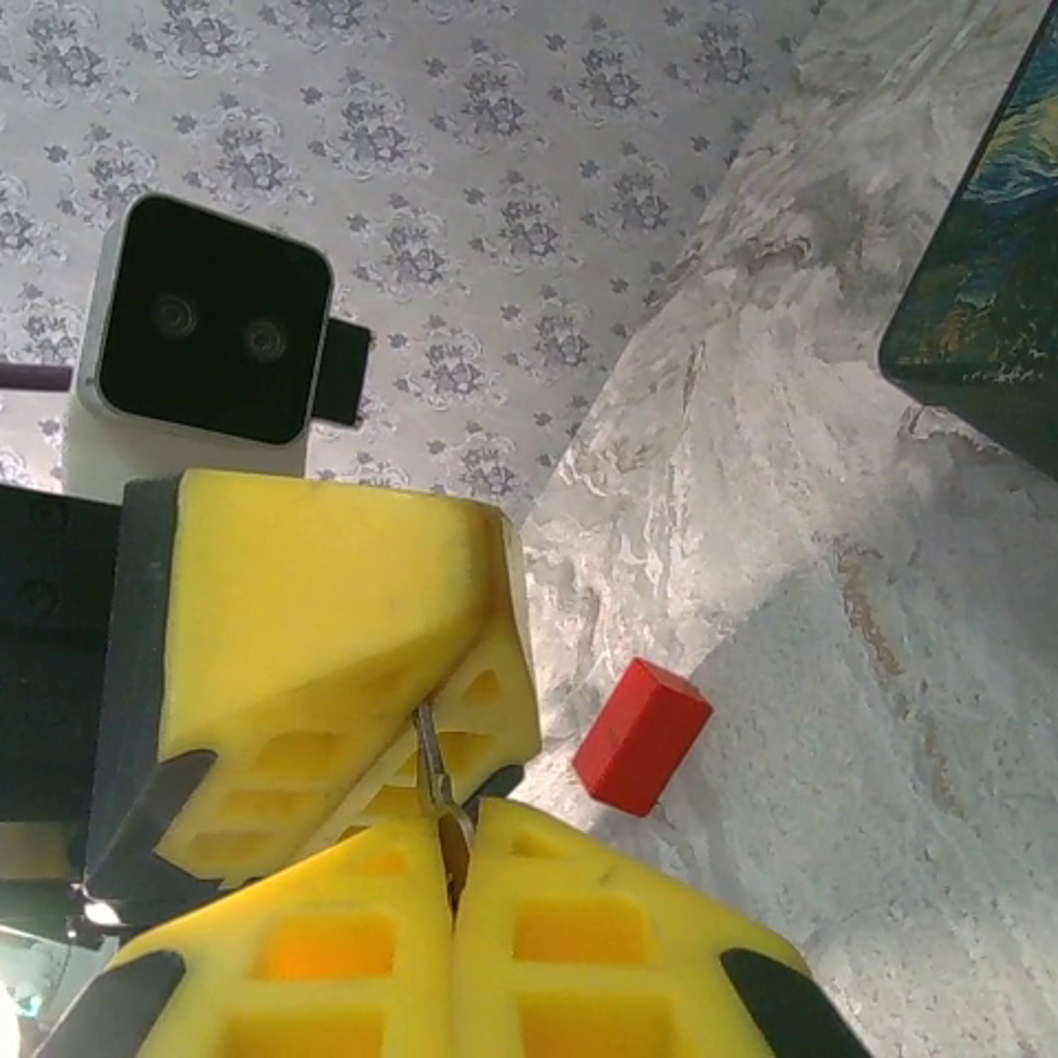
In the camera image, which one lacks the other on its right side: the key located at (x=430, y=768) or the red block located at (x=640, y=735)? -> the red block
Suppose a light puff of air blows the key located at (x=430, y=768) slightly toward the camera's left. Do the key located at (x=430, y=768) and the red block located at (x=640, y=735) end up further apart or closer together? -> further apart
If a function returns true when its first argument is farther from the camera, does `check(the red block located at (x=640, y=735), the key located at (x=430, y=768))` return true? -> yes
